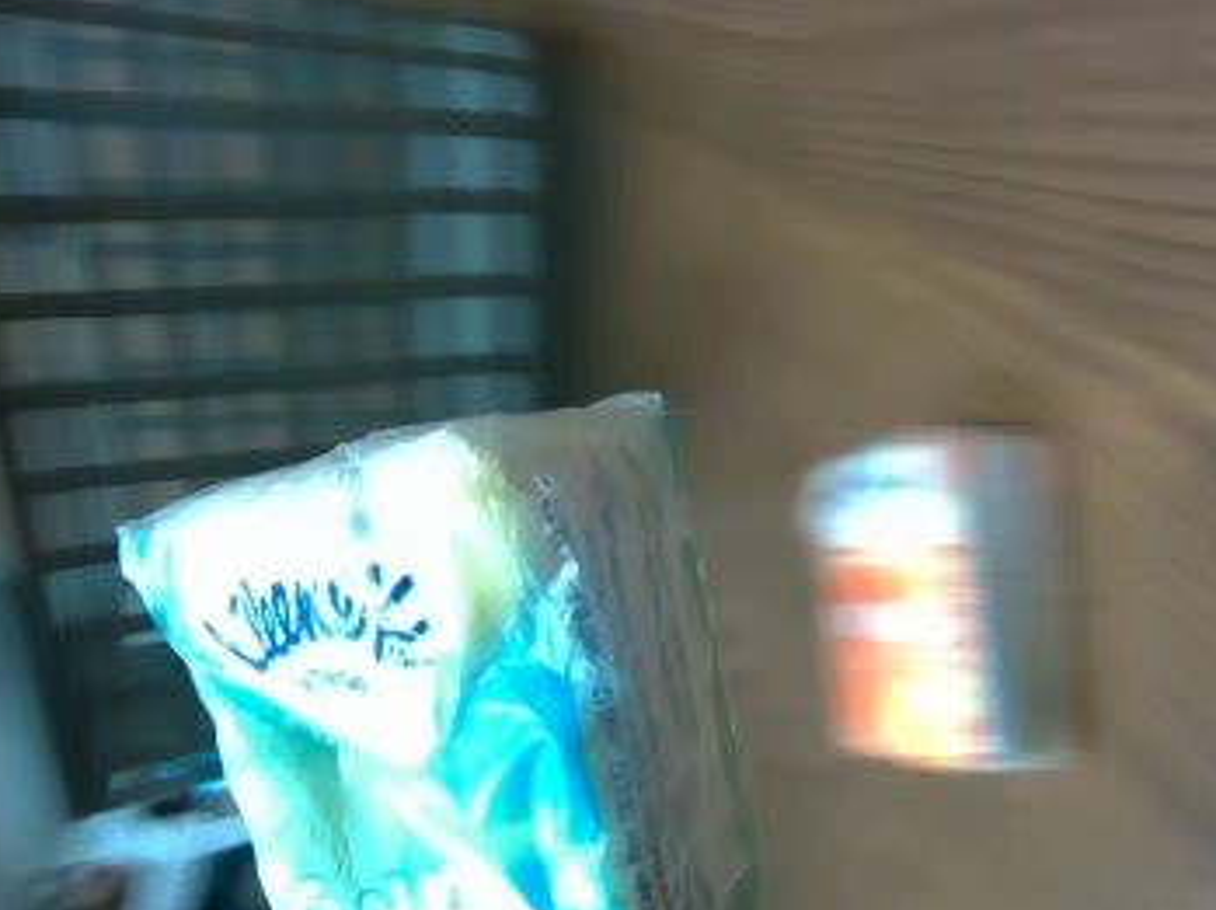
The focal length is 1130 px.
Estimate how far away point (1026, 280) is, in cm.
25.4
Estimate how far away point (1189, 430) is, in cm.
21.3
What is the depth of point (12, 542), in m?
0.469
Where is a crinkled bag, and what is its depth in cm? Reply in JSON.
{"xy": [426, 594], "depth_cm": 8.9}
